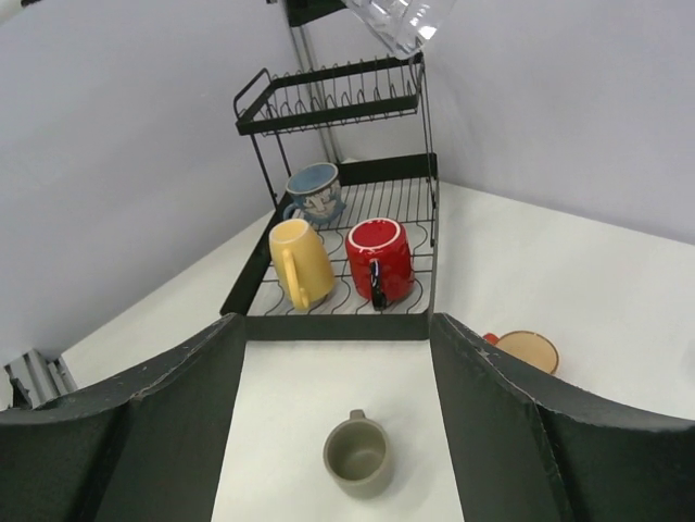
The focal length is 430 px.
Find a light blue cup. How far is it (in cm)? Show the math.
Position in the image: (315, 185)
Endpoints: (290, 194), (340, 194)
Apparent span = 340 - 290 = 50 px
Real span: about 8.5 cm
Distance from the camera = focal length * real span / apparent span = 430 * 8.5 / 50 = 73.1 cm
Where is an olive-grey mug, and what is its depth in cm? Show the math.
Position in the image: (358, 454)
Endpoints: (334, 430), (388, 484)
Apparent span = sqrt((388 - 334)^2 + (484 - 430)^2) = 76 px
Real span: about 7.3 cm
Distance from the camera = focal length * real span / apparent span = 430 * 7.3 / 76 = 41.3 cm
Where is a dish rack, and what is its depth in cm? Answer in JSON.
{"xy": [361, 92], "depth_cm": 84.6}
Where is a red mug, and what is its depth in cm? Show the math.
Position in the image: (377, 247)
Endpoints: (370, 219), (389, 300)
Apparent span = sqrt((389 - 370)^2 + (300 - 219)^2) = 83 px
Real span: about 11.4 cm
Distance from the camera = focal length * real span / apparent span = 430 * 11.4 / 83 = 59.1 cm
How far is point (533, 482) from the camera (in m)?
0.070
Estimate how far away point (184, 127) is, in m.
0.783
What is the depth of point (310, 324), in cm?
55.4
